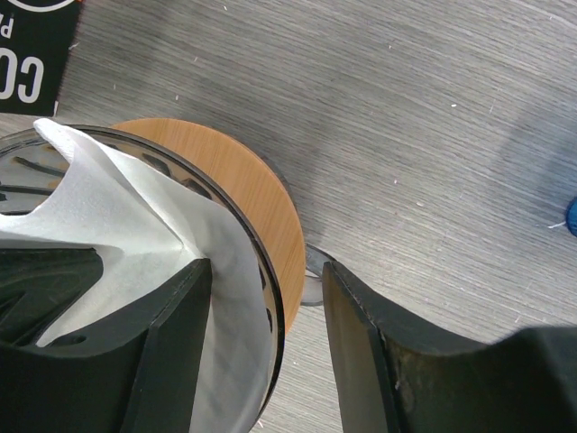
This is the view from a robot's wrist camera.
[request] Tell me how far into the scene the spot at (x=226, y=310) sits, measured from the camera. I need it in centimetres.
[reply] 13.7 cm.
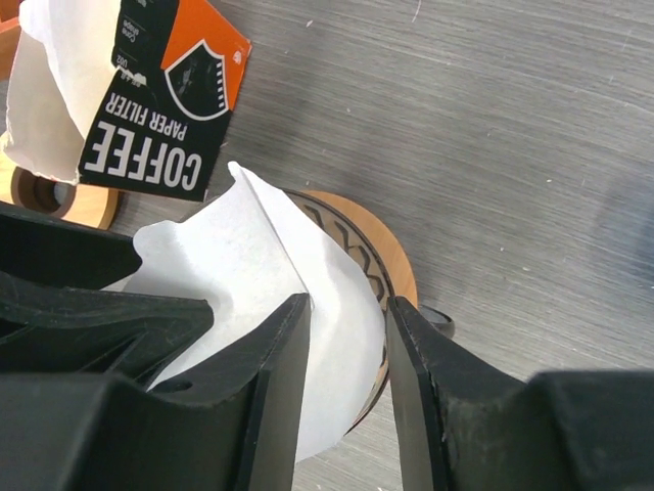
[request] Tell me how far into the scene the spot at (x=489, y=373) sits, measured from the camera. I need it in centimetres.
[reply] 7.9 cm.
